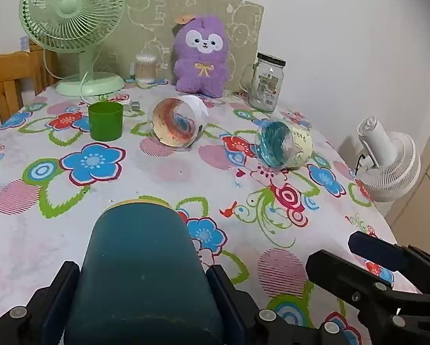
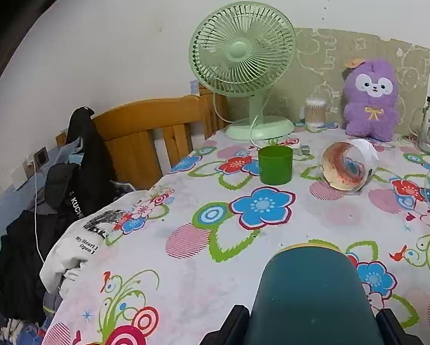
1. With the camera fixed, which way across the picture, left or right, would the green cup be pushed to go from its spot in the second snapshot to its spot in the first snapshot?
Left.
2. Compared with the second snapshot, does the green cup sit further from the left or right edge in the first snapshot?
Right.
